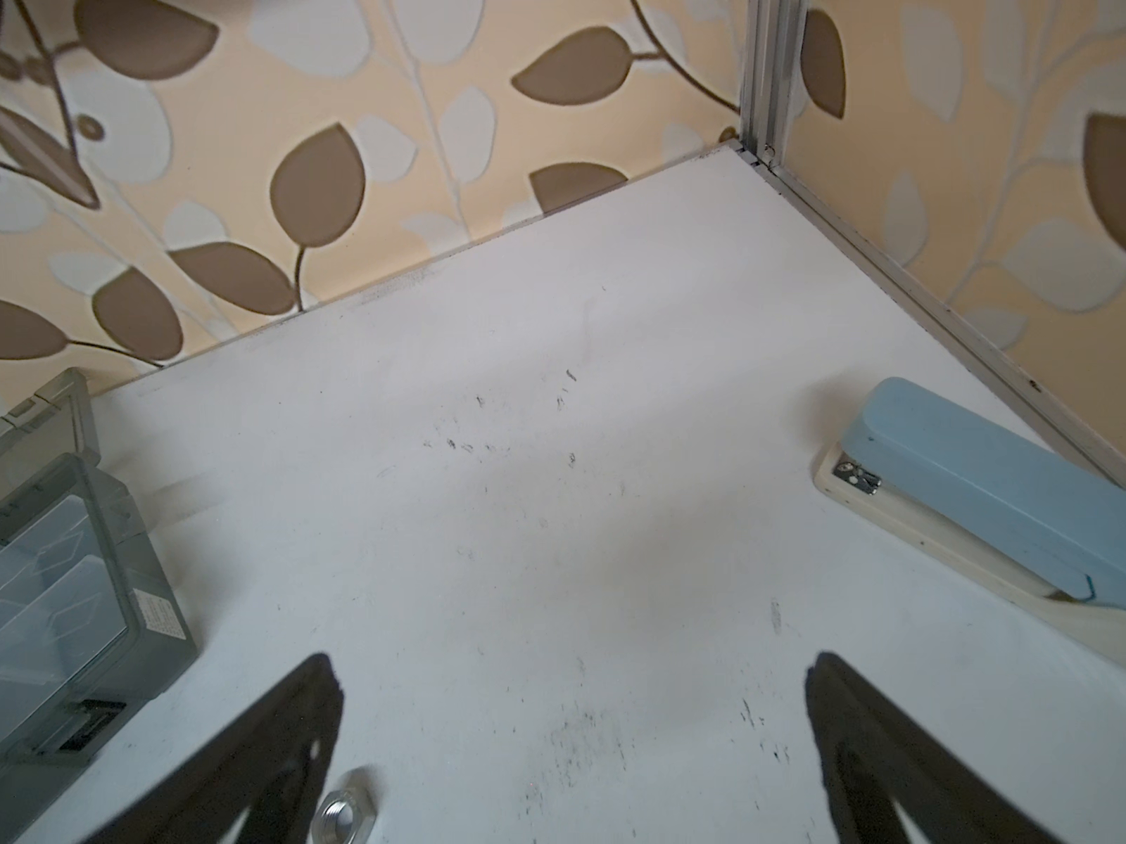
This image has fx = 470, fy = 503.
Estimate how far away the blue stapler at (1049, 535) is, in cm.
19.7
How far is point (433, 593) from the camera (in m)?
0.284
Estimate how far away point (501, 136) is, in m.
0.451
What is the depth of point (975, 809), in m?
0.061
